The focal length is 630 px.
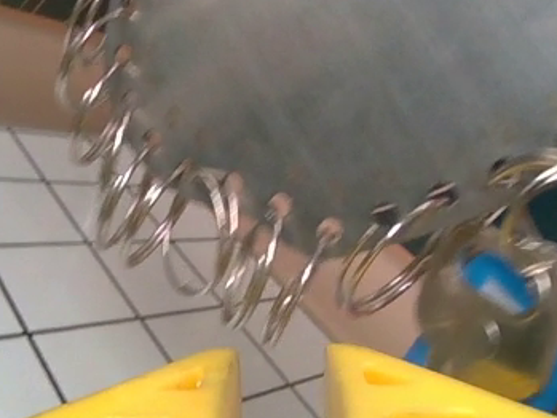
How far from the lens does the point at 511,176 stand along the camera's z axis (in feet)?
0.30

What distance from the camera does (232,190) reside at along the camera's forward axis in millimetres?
111

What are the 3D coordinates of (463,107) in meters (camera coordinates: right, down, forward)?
(0.027, -0.015, 0.091)

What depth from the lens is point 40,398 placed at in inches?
16.37

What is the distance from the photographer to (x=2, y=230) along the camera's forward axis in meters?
0.54

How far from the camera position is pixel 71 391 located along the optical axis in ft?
1.42

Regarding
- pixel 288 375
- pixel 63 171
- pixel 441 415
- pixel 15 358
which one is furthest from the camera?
pixel 63 171

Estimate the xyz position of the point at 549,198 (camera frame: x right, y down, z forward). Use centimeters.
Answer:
(23.9, -1.0, 55.8)

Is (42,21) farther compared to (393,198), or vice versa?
(42,21)

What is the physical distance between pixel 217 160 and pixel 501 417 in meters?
0.06

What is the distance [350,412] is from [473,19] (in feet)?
0.18

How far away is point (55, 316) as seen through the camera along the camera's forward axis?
1.594 feet

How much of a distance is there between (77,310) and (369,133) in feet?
1.48

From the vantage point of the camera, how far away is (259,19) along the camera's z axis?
0.327ft

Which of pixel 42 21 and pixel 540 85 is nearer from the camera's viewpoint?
pixel 540 85

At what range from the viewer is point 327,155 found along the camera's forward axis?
0.10 m

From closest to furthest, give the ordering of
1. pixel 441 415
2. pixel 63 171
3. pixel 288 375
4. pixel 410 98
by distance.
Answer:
1. pixel 441 415
2. pixel 410 98
3. pixel 288 375
4. pixel 63 171

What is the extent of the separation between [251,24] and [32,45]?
0.71 metres

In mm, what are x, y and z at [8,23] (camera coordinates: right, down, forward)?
(-309, -212, 698)

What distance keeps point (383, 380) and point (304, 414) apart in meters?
0.48

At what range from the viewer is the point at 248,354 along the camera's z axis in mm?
565

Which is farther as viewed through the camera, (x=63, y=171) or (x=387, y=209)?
(x=63, y=171)

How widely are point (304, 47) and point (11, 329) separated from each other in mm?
420
